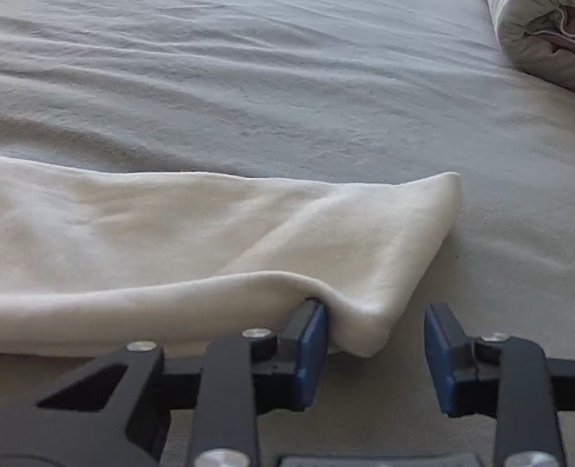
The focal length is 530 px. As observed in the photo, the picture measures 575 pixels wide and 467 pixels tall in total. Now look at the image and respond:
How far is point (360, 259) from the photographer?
0.166 metres

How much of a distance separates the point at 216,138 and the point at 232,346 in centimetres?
17.5

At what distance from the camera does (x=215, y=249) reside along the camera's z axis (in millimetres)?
169

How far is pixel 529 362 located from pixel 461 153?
0.227 m

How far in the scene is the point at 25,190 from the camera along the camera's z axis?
0.168 m

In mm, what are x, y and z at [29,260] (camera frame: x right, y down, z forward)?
(-80, 10, 149)

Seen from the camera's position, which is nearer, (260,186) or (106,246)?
(106,246)

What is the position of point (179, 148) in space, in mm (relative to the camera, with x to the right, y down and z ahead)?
(-51, -38, 240)

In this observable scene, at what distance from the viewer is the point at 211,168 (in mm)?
234

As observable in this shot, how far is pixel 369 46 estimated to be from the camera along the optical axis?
408 millimetres

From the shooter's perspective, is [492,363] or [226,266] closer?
[492,363]

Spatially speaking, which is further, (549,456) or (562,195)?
(562,195)

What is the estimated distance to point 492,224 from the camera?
0.239 meters

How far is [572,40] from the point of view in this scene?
43.0 cm

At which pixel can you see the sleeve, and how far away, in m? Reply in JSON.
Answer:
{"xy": [159, 239], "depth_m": 0.169}

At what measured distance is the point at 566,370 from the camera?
8.1cm

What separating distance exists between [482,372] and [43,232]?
0.135 m

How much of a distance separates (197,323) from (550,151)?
0.279 m
